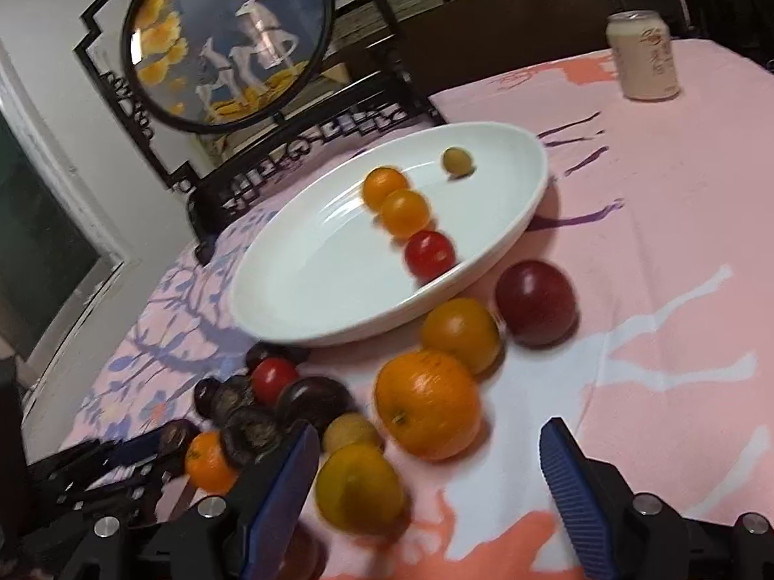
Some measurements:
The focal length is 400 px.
**width check, the large orange at <424, 396> vs 1.7 centimetres: is it wider**
yes

**Distance from camera: which is greater, the large orange at <424, 396> or the can at <638, 34>?**
the can

**Tell me which of the pink cloth at <765, 346> and the red tomato at <428, 251> is more distant from the lens.**
the red tomato

